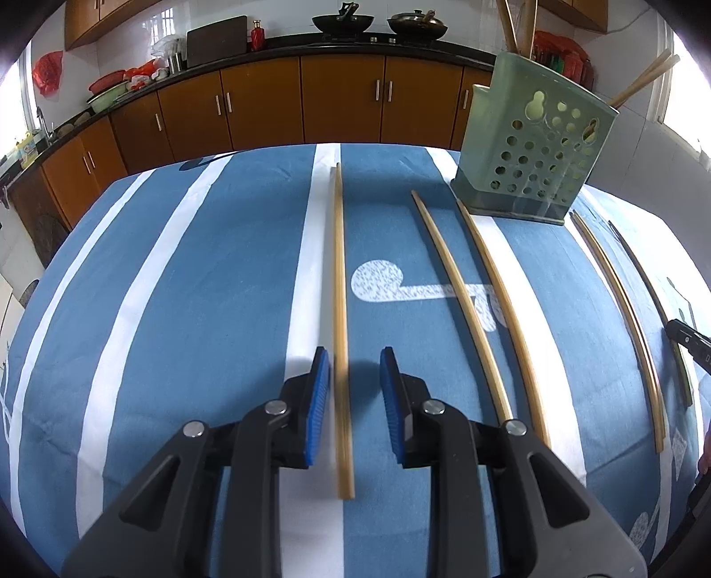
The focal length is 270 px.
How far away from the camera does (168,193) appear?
9.17 inches

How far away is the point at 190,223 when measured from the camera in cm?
19.7

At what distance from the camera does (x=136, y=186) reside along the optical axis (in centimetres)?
25.4

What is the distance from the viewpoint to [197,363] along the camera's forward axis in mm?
123

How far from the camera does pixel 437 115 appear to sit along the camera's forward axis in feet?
3.599

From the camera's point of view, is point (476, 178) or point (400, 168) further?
point (400, 168)

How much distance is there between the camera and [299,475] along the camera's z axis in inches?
3.71

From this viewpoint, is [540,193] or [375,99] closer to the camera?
[540,193]

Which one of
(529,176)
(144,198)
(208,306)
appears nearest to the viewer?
(208,306)

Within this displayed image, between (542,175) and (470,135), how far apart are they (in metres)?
0.072

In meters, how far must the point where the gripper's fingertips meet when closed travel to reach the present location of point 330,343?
0.015

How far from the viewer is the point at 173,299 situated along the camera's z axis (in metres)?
0.148

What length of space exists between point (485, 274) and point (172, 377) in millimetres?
201

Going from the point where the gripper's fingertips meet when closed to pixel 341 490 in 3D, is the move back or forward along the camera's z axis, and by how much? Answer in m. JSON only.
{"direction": "back", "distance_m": 0.040}

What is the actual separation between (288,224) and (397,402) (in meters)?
0.154

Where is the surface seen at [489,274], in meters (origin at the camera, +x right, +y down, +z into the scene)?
(0.091, -0.011, 0.168)

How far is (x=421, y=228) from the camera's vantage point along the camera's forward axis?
195mm

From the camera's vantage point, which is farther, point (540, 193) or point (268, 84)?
point (268, 84)

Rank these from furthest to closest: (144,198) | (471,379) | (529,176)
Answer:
(144,198) > (529,176) > (471,379)

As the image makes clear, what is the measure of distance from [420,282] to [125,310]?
201 millimetres

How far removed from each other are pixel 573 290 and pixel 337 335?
0.601 ft

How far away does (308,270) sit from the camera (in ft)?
0.545

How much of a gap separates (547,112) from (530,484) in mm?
222

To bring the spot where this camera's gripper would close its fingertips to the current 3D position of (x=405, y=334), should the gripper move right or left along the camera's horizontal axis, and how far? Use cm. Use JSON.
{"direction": "right", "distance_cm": 2.7}

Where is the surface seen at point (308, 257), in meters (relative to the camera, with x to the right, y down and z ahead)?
(-0.030, -0.021, 0.173)

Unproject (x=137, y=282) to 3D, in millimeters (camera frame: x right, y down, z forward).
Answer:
(-162, -6, 156)

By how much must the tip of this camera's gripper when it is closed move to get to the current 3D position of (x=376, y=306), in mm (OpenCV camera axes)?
(12, -26, 20)
